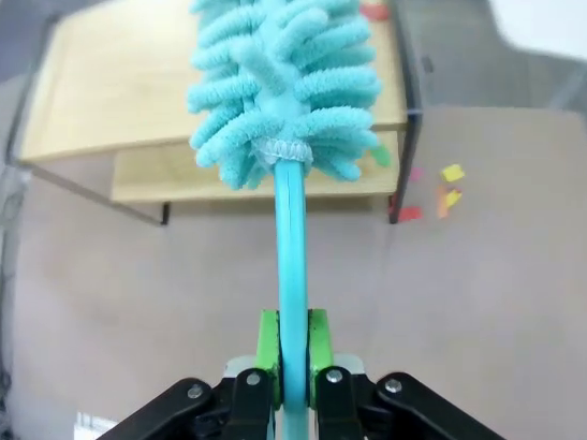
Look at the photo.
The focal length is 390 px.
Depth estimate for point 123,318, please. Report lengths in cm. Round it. 69 cm
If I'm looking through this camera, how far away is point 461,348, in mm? 520 mm
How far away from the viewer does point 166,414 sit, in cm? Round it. 9 cm
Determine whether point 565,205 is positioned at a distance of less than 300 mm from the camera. No
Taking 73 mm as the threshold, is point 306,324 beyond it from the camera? Yes
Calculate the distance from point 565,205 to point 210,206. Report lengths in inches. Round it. 24 in
